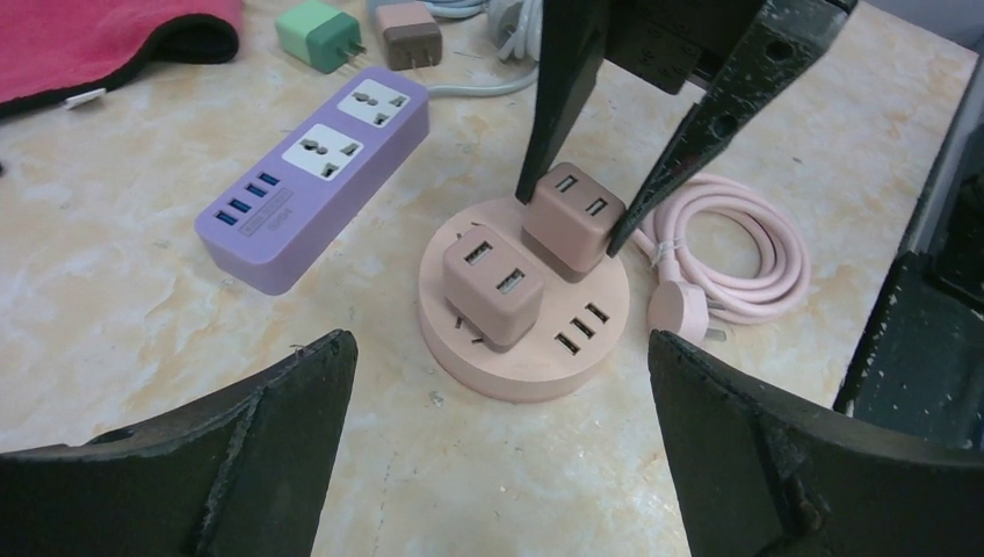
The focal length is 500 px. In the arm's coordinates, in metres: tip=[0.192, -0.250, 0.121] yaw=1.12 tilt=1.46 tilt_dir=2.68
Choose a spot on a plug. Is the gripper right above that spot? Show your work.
Plug: at (493, 281)
Spot straight below the gripper: (482, 445)
Error right in the image ~ 0.000 m
Error up in the image ~ 0.041 m
Image right, in the arm's axes = (cos(yaw), sin(yaw)) = (cos(1.12), sin(1.12)) = (0.436, 0.900)
Image up, in the arm's axes = (-sin(yaw), cos(yaw)) = (-0.900, 0.436)
Move = error right * image right + error up * image up = 0.000 * (0.436, 0.900) + 0.041 * (-0.900, 0.436) = (-0.037, 0.018) m
New position = tip + move = (0.192, -0.250) + (-0.037, 0.018) = (0.155, -0.232) m
Distance to move = sqrt((-0.037)**2 + 0.018**2) = 0.041 m
Lined up (within 0.02 m)? 0.041 >= 0.02, so no
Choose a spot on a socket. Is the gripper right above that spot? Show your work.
Socket: at (302, 192)
Spot straight below the gripper: (482, 445)
Error right in the image ~ -0.100 m
Error up in the image ~ 0.119 m
Image right, in the arm's axes = (cos(yaw), sin(yaw)) = (cos(1.12), sin(1.12)) = (0.436, 0.900)
Image up, in the arm's axes = (-sin(yaw), cos(yaw)) = (-0.900, 0.436)
Move = error right * image right + error up * image up = -0.100 * (0.436, 0.900) + 0.119 * (-0.900, 0.436) = (-0.151, -0.038) m
New position = tip + move = (0.192, -0.250) + (-0.151, -0.038) = (0.041, -0.288) m
Distance to move = sqrt((-0.151)**2 + (-0.038)**2) = 0.156 m
Lined up (within 0.02 m)? 0.156 >= 0.02, so no
